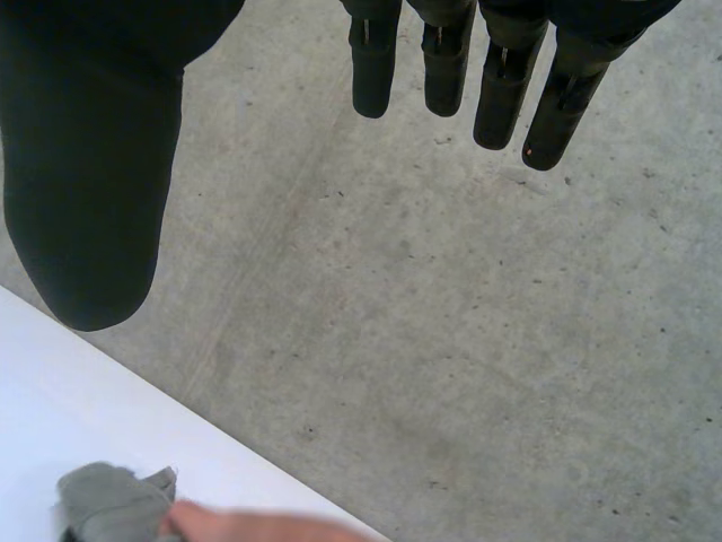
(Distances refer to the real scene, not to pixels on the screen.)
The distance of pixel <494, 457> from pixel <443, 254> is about 12.1 inches.
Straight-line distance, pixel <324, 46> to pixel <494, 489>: 28.7 inches.
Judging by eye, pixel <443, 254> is 26.4 inches from the camera.
